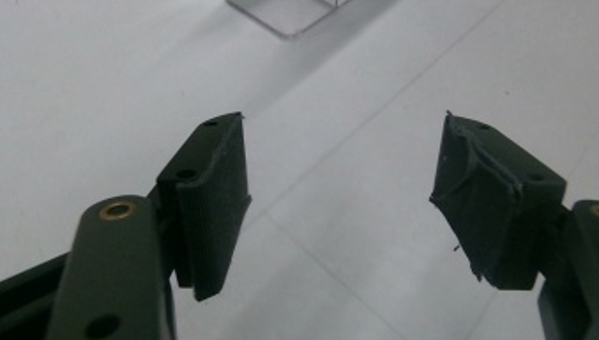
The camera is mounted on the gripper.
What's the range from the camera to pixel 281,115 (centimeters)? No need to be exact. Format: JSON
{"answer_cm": 19}
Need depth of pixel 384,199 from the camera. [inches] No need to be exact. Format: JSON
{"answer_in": 7}
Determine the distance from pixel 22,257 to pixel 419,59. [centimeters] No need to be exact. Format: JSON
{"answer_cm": 21}
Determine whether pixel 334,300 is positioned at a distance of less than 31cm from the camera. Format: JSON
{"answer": true}
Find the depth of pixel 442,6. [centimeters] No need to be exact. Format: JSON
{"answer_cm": 25}
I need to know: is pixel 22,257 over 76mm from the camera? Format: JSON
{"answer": true}
